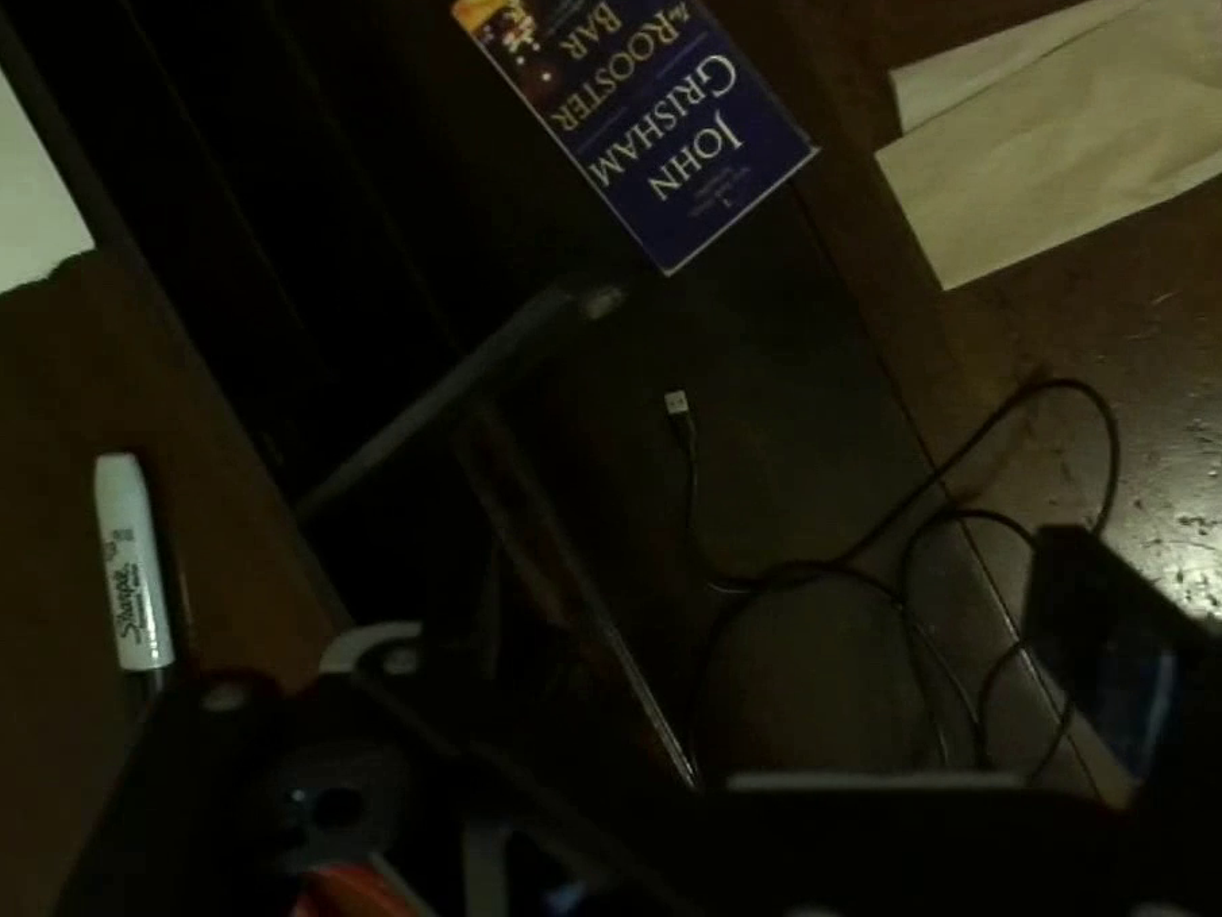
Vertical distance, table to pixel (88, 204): 24.8 centimetres.
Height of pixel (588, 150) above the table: 2.7 centimetres.
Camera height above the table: 59.2 centimetres.
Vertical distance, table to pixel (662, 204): 2.6 centimetres.
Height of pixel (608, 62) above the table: 3.1 centimetres.
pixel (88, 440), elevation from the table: 24.8 centimetres.
